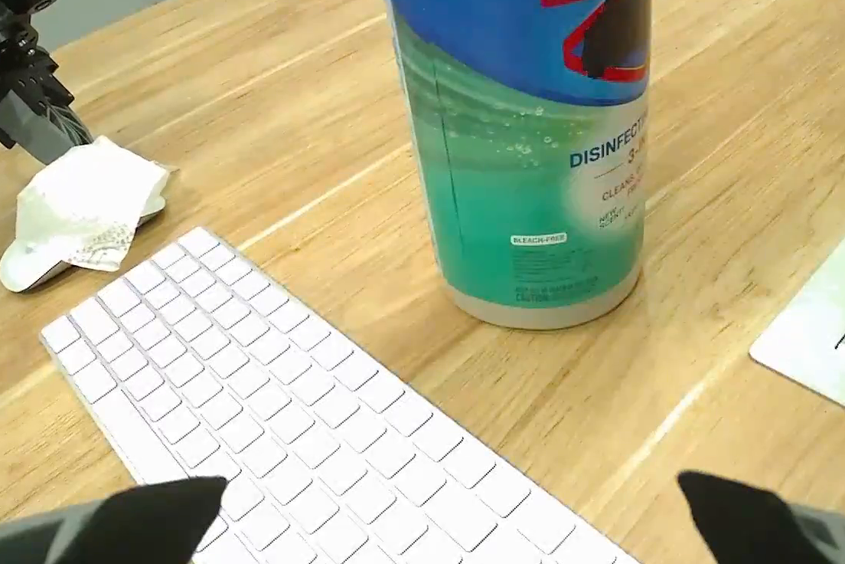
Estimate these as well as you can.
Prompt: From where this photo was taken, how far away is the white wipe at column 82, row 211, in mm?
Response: Around 448 millimeters.

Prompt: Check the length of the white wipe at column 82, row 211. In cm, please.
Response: 11.2 centimeters.

